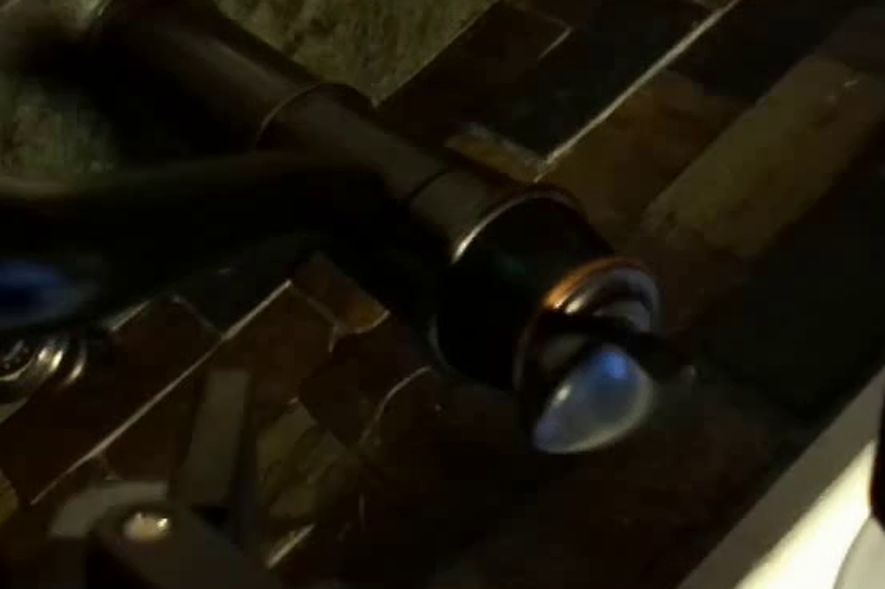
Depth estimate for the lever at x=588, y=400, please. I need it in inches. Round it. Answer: 11 inches.
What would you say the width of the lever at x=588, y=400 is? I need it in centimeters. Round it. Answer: 3 centimeters.
